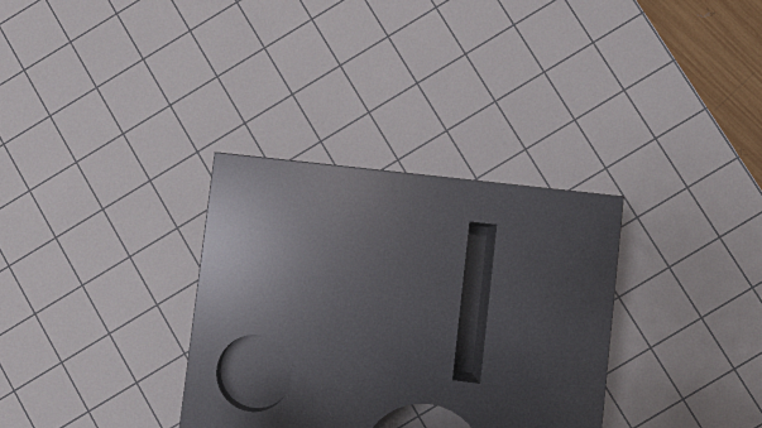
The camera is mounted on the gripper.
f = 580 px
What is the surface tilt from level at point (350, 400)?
0°
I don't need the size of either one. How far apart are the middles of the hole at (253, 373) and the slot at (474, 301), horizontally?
3 inches
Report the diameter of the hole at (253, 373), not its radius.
1 inch
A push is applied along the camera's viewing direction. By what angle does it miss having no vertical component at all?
86°
